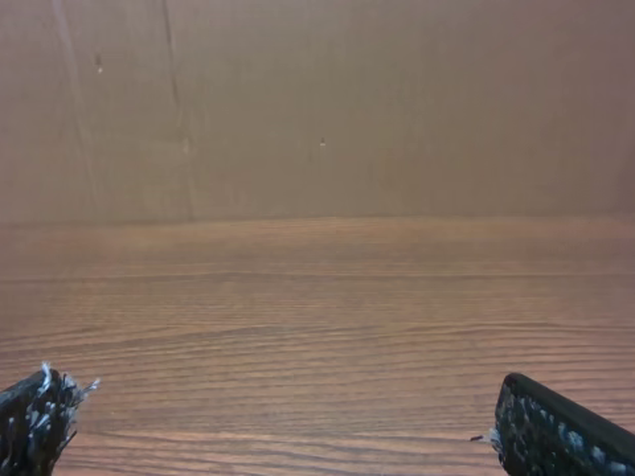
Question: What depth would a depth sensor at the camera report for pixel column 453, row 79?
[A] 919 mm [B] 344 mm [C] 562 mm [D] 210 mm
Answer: [C]

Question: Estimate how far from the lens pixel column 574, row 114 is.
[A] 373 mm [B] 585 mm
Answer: [B]

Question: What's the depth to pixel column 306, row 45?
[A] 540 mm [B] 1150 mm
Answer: [A]

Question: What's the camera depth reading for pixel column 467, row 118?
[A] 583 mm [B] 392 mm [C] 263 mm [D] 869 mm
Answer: [A]

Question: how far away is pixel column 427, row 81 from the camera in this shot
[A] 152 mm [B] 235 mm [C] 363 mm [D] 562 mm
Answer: [D]

